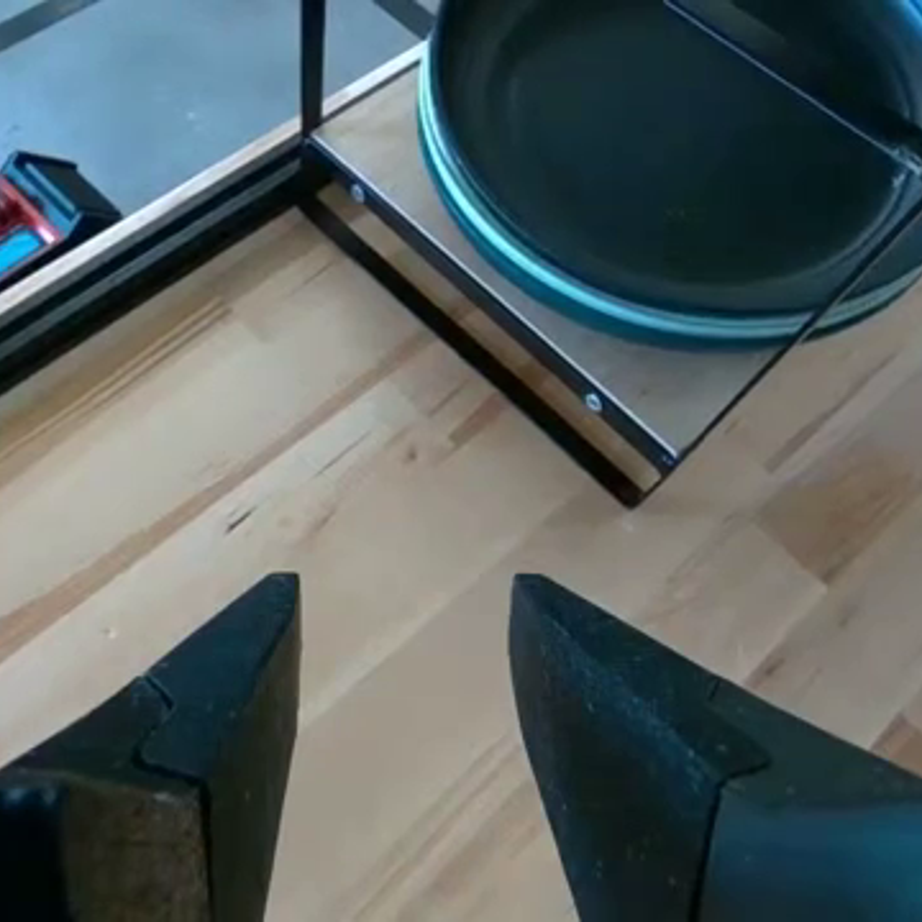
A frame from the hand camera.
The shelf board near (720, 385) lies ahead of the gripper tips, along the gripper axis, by 19.5cm.
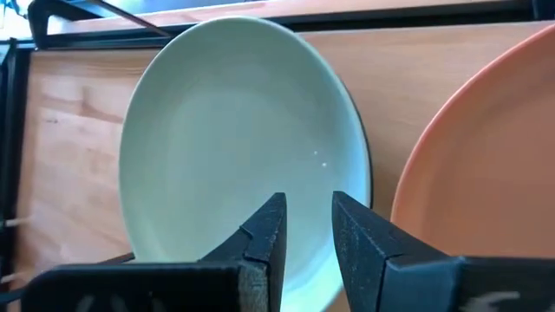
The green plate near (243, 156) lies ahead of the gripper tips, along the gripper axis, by 10.5cm.
